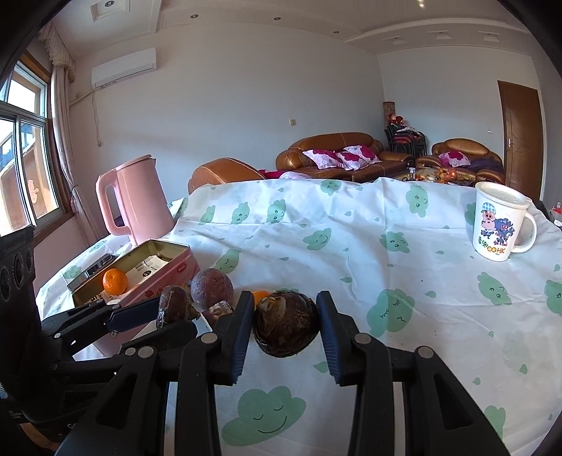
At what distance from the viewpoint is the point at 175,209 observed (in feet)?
1.920

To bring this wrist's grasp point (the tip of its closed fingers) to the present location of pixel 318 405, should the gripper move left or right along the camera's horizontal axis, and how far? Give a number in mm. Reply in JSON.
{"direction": "right", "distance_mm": 24}

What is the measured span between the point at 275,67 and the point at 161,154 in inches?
76.39

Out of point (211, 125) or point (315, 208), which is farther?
point (211, 125)

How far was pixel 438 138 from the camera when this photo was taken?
2.909m

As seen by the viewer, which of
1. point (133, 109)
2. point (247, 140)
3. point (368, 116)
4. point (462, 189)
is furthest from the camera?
point (368, 116)

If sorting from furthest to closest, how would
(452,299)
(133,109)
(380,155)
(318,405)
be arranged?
(380,155) > (133,109) > (452,299) > (318,405)

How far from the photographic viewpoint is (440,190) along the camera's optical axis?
1.042 feet

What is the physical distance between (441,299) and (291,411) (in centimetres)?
18.4

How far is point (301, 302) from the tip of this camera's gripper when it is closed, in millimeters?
25

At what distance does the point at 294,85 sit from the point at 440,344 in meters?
3.339

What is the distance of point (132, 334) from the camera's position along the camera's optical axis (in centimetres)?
17.4

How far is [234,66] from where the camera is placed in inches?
79.23

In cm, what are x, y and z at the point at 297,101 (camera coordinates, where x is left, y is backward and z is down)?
(-19.5, -262.6, -202.4)

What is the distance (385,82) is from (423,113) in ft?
3.552

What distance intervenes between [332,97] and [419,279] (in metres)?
3.650

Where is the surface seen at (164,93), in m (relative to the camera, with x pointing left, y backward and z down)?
(1.362, -1.740, -1.687)

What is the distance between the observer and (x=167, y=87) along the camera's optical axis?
1726mm

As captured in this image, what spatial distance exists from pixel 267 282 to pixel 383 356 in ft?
0.688

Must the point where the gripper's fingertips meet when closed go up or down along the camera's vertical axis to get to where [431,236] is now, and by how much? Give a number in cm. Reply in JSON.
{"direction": "up", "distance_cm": 4.4}

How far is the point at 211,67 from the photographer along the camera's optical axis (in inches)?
74.12

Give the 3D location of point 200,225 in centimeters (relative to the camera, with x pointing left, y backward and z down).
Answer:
(20.0, -48.9, -4.0)

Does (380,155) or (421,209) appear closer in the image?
(421,209)

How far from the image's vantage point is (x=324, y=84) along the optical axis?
2.735 metres

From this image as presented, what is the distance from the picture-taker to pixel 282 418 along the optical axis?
0.117 m

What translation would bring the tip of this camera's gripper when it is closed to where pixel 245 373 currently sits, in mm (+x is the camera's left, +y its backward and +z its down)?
(34, -28, 76)
